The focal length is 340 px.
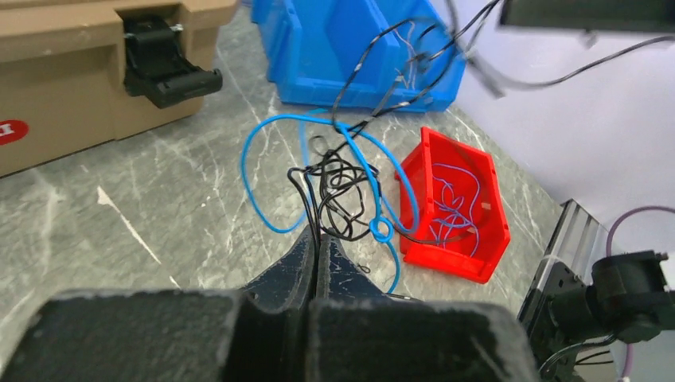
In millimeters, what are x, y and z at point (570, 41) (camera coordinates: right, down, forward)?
(383, -248, 557)

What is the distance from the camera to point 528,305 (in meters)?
0.480

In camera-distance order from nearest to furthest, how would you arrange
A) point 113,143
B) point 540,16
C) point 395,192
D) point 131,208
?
1. point 540,16
2. point 131,208
3. point 113,143
4. point 395,192

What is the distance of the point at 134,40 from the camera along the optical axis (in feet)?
0.819

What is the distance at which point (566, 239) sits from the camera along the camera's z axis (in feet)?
1.964

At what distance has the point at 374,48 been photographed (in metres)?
0.504

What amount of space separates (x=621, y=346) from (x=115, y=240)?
2.247 ft

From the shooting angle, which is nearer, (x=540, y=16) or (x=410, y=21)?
(x=540, y=16)

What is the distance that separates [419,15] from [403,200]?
14.75 inches

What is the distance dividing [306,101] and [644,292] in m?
0.457

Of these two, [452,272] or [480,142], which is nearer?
[452,272]

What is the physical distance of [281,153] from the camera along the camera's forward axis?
0.447 meters

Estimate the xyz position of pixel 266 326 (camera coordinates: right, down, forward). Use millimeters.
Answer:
(-9, 17, 43)

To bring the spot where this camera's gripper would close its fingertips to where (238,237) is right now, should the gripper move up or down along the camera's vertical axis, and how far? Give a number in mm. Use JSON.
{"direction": "down", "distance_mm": 30}

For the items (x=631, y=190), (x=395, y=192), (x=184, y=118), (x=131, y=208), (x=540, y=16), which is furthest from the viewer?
(x=631, y=190)

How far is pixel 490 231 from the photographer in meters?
0.442

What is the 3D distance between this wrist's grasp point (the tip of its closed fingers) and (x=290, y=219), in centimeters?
25.7

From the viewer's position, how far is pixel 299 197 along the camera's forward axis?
0.423 meters

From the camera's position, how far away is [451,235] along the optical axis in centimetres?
47.9

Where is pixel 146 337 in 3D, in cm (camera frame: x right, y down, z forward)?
(-1.8, 1.3, 3.1)

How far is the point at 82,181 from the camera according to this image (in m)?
0.331

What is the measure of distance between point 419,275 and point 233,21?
1.571ft

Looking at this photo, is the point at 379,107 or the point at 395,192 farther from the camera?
the point at 379,107

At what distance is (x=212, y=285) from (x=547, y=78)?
0.633 metres

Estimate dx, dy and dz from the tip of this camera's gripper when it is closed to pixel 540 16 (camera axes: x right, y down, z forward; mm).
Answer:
(99, -98, 5)

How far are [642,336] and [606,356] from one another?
5.61 inches

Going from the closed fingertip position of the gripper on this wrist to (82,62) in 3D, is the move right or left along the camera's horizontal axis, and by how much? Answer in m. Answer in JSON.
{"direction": "left", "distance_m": 0.186}
